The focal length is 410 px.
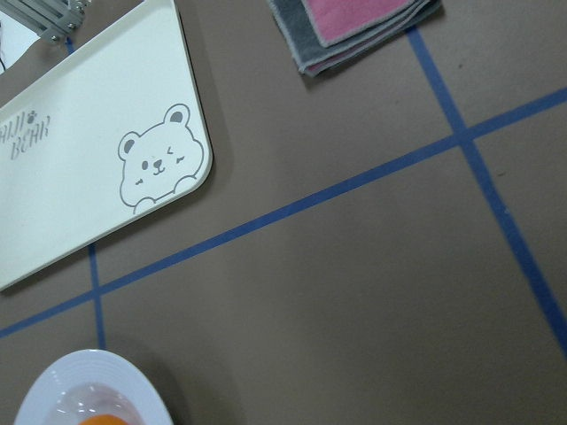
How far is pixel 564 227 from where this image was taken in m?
0.266

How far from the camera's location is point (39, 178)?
53.0cm

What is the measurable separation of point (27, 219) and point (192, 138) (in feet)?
0.870

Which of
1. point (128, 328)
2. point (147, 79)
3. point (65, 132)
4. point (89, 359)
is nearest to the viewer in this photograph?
point (89, 359)

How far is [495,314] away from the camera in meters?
0.273

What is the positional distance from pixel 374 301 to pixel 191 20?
14.66 inches

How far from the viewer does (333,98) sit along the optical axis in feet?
1.193

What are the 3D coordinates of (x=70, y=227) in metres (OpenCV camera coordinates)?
(-0.250, 0.020, 0.479)

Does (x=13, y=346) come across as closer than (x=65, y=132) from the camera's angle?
Yes

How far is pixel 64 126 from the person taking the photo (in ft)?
1.739

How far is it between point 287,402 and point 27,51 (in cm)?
62.1

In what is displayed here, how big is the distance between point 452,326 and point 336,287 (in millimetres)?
88

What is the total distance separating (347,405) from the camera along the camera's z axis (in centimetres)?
30.2

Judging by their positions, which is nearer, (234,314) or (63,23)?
(234,314)

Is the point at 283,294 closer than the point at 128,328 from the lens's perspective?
Yes

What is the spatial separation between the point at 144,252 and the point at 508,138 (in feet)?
1.130

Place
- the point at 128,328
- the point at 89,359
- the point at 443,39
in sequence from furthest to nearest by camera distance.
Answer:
1. the point at 128,328
2. the point at 89,359
3. the point at 443,39

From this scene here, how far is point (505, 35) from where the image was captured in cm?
31.0

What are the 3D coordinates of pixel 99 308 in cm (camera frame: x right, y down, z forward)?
(-19.5, 10.4, 43.4)

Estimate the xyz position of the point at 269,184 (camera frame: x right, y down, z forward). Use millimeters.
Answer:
(-13, -24, 373)

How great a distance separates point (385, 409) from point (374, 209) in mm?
147

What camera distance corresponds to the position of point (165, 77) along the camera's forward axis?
46.5 cm

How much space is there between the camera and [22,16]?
531 mm
